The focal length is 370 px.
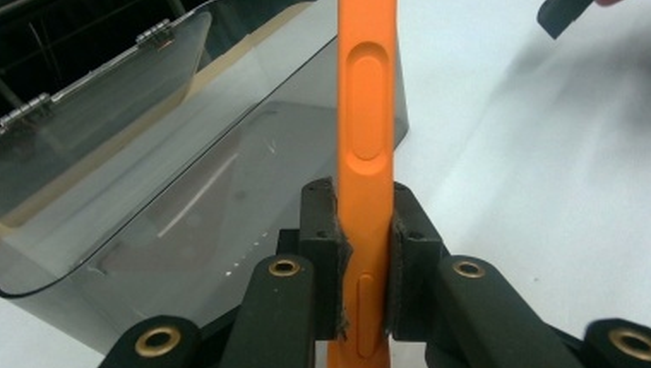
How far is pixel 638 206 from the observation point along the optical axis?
0.605 ft

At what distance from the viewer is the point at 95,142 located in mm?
275

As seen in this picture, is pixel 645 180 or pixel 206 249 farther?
pixel 645 180

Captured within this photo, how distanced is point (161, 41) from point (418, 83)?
8.20 inches

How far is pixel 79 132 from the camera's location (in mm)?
261

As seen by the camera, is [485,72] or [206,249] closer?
[206,249]

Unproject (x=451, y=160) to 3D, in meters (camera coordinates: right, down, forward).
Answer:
(0.081, -0.015, 0.240)

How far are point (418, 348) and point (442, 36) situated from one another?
0.30m

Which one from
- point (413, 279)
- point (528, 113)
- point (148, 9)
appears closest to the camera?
point (413, 279)

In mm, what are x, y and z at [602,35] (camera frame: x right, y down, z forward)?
(217, -117, 293)

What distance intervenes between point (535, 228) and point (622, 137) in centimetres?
8.7

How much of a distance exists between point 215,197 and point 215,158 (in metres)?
0.01

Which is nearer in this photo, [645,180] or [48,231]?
[645,180]

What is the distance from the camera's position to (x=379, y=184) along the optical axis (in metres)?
0.09

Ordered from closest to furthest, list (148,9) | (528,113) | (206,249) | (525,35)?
(206,249)
(528,113)
(525,35)
(148,9)

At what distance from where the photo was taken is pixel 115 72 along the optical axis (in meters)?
0.26

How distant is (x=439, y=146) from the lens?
0.25 meters

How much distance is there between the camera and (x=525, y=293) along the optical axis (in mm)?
169

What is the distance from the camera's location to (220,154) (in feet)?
0.45

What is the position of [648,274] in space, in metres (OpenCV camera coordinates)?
(0.139, 0.039, 0.161)

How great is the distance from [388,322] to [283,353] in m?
0.04

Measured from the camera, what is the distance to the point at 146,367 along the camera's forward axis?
5.1cm
